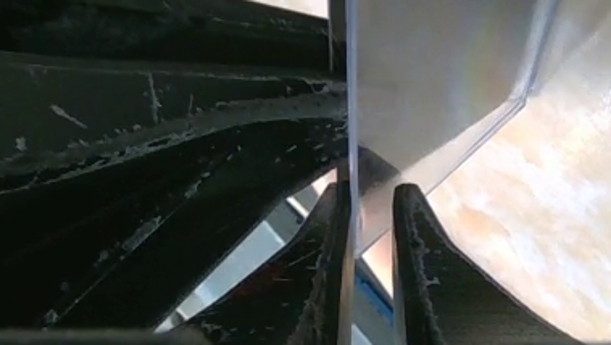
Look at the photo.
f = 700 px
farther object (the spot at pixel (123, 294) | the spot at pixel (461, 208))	spot at pixel (461, 208)
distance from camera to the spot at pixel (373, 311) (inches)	14.3
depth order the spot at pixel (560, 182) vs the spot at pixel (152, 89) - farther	spot at pixel (560, 182)
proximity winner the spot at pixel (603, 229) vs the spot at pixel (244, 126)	spot at pixel (244, 126)
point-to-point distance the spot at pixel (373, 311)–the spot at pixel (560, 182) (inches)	7.7
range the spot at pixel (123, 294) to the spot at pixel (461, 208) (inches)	5.9
